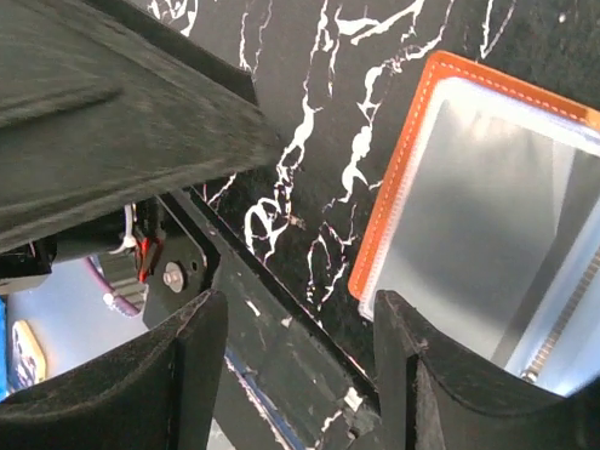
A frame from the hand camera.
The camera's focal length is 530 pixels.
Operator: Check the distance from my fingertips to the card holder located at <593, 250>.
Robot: It measures 87 millimeters.
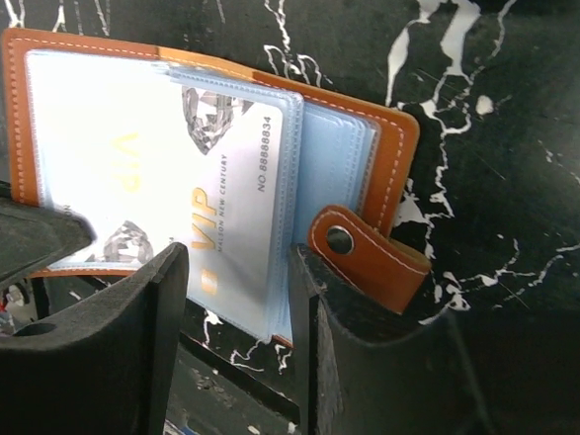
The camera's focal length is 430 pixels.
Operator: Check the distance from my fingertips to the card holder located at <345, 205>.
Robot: It measures 42 millimeters.
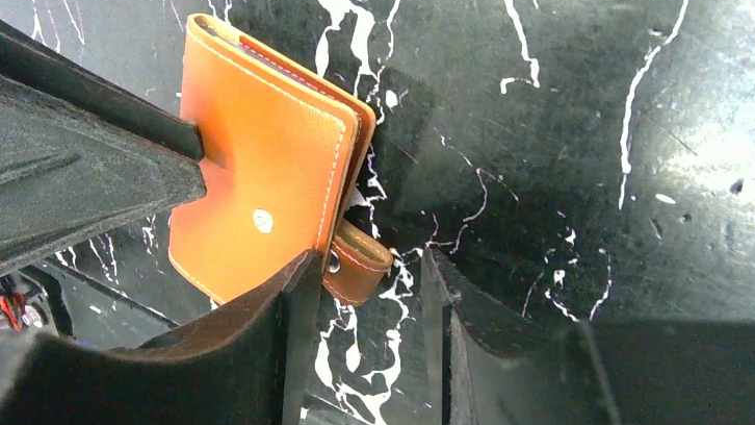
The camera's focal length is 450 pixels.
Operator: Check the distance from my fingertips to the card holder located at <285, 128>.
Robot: It measures 49 millimeters.
